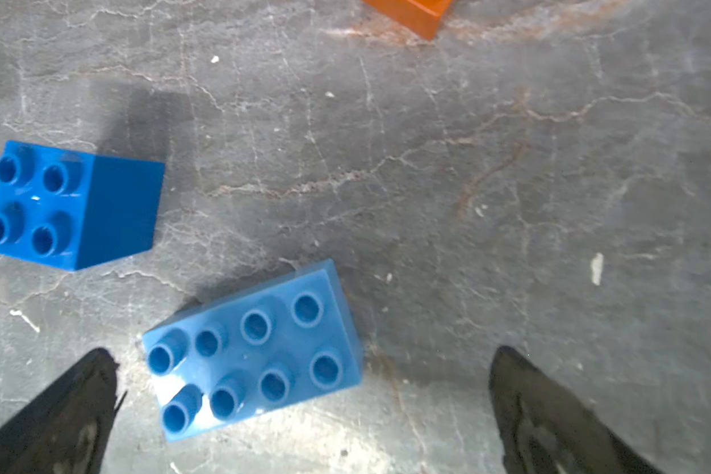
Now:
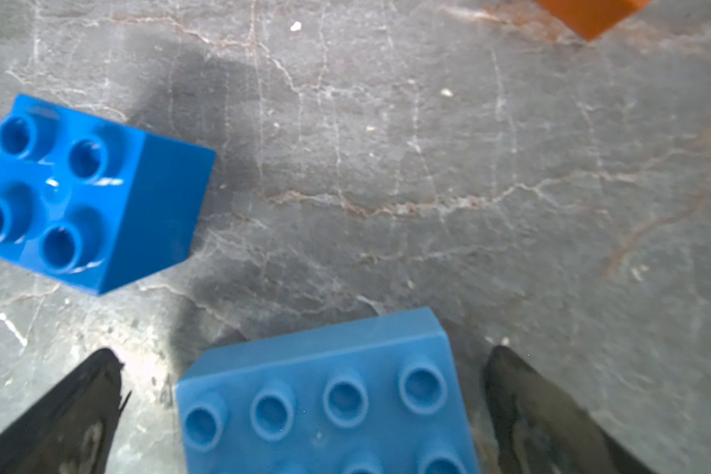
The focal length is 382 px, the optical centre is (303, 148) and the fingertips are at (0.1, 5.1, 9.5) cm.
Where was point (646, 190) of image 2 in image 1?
[480, 148]
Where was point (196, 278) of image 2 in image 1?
[160, 262]
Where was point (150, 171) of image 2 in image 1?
[104, 182]
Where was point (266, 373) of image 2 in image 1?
[203, 317]
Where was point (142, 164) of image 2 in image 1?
[96, 177]
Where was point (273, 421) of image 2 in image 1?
[210, 349]
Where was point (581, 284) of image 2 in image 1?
[439, 225]
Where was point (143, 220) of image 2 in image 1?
[105, 217]
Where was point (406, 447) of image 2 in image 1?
[301, 353]
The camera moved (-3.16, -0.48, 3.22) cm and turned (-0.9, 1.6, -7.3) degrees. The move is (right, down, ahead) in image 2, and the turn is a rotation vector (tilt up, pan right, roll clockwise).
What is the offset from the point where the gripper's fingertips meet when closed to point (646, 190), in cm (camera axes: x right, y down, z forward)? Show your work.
In image 1: (480, 148)
Lens distortion: small
With the camera's turn undone = (480, 148) rotated by (0.9, -1.6, 7.3) degrees = (466, 164)
Parallax in x = 466 - 646 = -180 px
Pixels from centre = 466 - 303 = 163 px
Depth = (focal length * move right - pixels from centre * move ahead) / parallax = (382 * (-3.16) - 163 * 3.22) / (-180) = (-1207.12 - 524.86) / (-180) = -1731.98 / (-180) = 9.6 cm
Right of the camera = (x - centre x) * depth / focal length = (646 - 303) * 9.6 / 382 = 8.6 cm
Down from the camera = (y - centre y) * depth / focal length = (190 - 148) * 9.6 / 382 = 1.1 cm
Offset = (right, down, depth) - fingertips = (8.6, 1.1, 9.6) - (0.1, 5.1, 9.5) = (8.5, -4.0, 0.1) cm
Between the fingers? no
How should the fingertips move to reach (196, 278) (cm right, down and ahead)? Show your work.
In image 1: (160, 262)
Lens distortion: small
With the camera's turn undone = (160, 262) rotated by (0.9, -1.6, 7.3) degrees = (135, 237)
Parallax in x = 135 - 196 = -61 px
Pixels from centre = 135 - 303 = -168 px
Depth = (focal length * move right - pixels from centre * move ahead) / parallax = (382 * (-3.16) - (-168) * 3.22) / (-61) = (-1207.12 - (-540.96)) / (-61) = -666.16 / (-61) = 10.9 cm
Right of the camera ≈ -3.1 cm
Down from the camera ≈ 3.5 cm
Offset = (right, down, depth) - fingertips = (-3.1, 3.5, 10.9) - (0.1, 5.1, 9.5) = (-3.2, -1.6, 1.4) cm
Between the fingers? no
